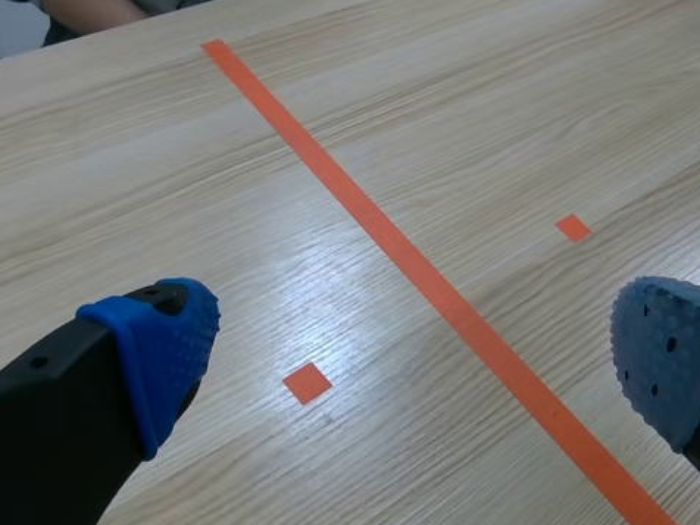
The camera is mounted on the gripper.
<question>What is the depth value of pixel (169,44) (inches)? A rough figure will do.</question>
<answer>It's 20 in away.</answer>
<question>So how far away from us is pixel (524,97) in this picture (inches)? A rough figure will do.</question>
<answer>I'd say 19 in.</answer>
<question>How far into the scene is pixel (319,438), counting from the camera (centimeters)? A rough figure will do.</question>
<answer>I'd estimate 30 cm.</answer>
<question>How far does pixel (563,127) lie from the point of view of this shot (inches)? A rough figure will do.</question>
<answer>18 in from the camera.</answer>
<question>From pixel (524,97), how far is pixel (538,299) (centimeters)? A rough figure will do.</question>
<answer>Somewhere around 21 cm.</answer>
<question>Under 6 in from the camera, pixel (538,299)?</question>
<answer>No.</answer>
